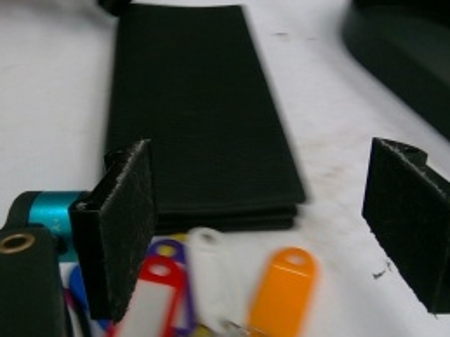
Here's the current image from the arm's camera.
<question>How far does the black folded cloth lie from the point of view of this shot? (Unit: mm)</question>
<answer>226 mm</answer>
